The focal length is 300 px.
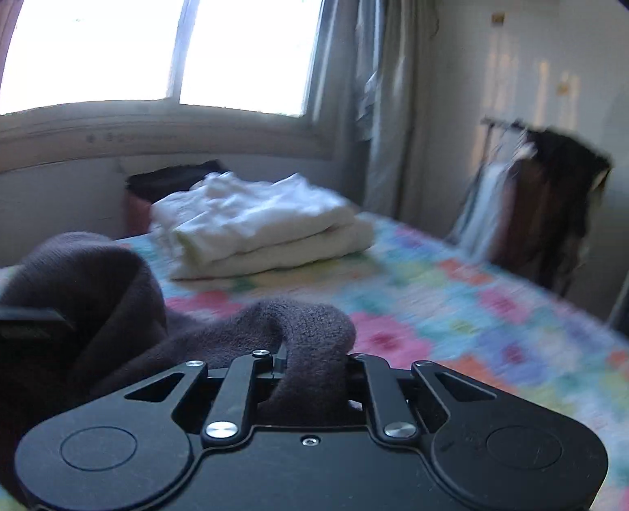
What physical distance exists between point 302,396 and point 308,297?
43.7 centimetres

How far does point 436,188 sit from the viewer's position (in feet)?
4.93

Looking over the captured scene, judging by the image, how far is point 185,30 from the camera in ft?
2.57

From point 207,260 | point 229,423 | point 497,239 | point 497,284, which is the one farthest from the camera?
point 497,239

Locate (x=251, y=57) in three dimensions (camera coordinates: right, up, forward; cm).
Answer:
(-25.2, 81.3, 102.5)

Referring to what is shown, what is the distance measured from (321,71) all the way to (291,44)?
0.20 m

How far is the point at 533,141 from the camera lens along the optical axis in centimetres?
89.4

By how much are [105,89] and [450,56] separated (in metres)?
1.63

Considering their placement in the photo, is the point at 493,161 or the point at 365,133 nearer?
the point at 493,161

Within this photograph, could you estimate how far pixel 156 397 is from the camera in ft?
0.22

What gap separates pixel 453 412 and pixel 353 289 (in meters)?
0.52

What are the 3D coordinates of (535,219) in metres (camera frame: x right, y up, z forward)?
(0.838, 0.150, 0.918)

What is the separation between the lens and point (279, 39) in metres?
1.07

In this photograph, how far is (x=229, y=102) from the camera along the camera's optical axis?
104.9 centimetres

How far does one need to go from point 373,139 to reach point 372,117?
0.11 metres

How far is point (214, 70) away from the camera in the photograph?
0.95 m

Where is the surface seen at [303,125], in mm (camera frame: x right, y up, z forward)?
(-47, 590, 1282)

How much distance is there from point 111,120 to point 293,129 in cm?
76.1

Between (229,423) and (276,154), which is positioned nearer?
(229,423)

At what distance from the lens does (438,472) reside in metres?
0.04

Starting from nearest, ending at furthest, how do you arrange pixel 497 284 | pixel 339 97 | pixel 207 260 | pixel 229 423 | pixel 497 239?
pixel 229 423 < pixel 207 260 < pixel 497 284 < pixel 497 239 < pixel 339 97

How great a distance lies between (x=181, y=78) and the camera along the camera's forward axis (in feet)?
2.82

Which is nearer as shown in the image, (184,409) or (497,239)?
(184,409)
